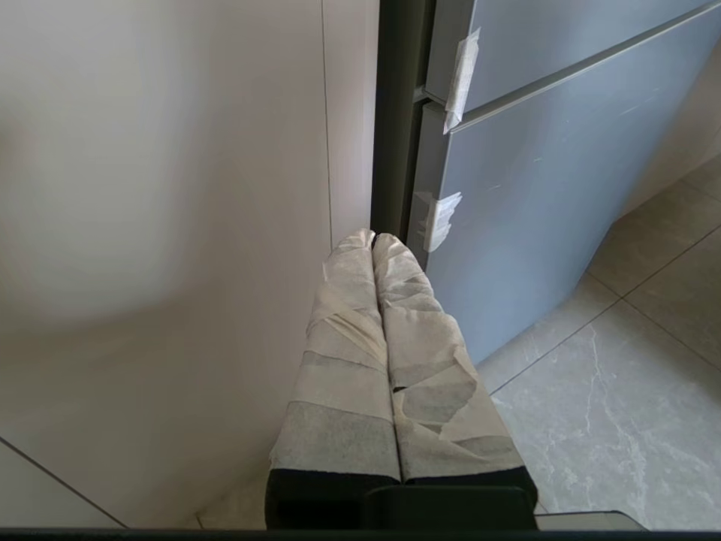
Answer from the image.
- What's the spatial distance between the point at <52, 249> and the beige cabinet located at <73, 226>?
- 29 millimeters.
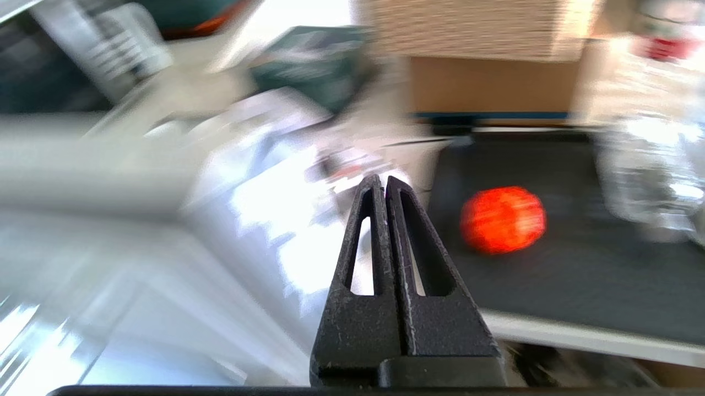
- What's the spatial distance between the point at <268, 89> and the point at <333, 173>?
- 375 millimeters.
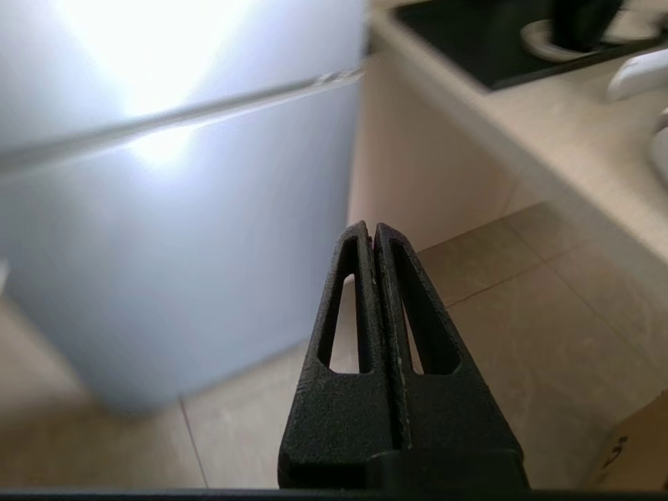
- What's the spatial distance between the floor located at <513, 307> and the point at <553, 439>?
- 386 millimeters.
